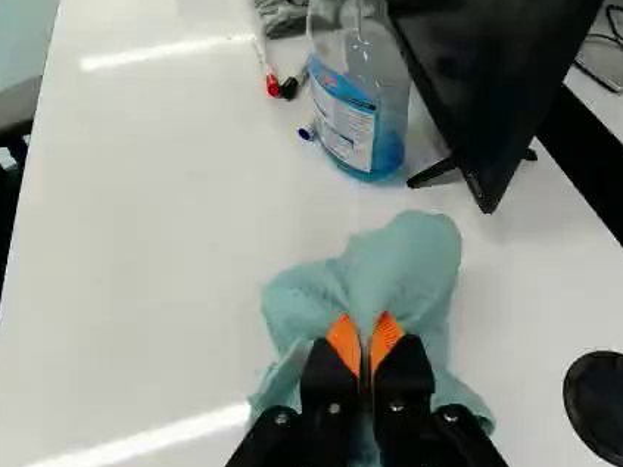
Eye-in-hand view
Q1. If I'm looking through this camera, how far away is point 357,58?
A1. 29.9 centimeters

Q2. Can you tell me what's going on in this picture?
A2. A black gripper with orange tips is at a crumpled light teal cloth on a white table, with a clear bottle of blue liquid, some markers and a black panel-like object nearby.

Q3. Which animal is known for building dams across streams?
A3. Beavers are known for building dams across streams.

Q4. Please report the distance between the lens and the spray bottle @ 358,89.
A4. 30.4 centimeters

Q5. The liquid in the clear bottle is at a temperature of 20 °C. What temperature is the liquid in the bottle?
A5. The liquid in the bottle is at 20 °C.

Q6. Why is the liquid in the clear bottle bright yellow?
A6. It's blue, not yellow.

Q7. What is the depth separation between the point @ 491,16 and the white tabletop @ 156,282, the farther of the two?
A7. 10.3 centimeters

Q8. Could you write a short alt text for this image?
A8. A gripper with orange tips reaches a teal cloth on a glossy white table.

